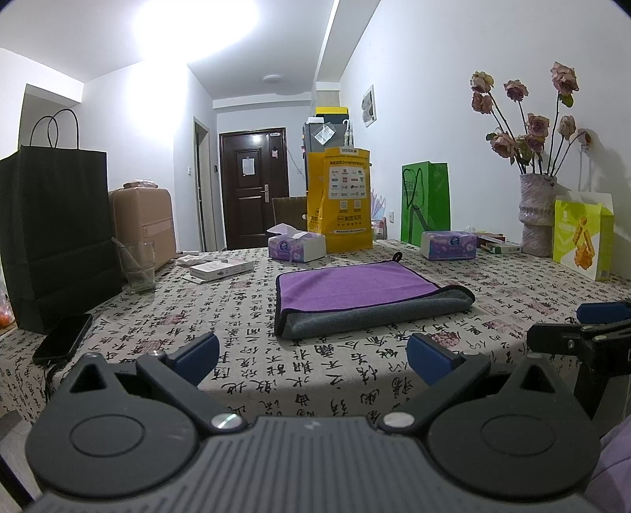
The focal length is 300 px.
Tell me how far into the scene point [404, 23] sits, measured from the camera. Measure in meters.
~1.38 metres
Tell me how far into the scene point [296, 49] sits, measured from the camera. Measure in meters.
~2.80 metres
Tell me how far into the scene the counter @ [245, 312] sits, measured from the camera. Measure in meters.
~0.44 metres
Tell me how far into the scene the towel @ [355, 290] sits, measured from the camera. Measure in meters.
~0.50 metres
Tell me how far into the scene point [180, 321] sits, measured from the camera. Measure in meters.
~0.41 metres
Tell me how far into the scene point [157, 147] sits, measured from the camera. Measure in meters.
~2.60 metres
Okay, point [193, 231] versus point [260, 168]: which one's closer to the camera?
point [193, 231]
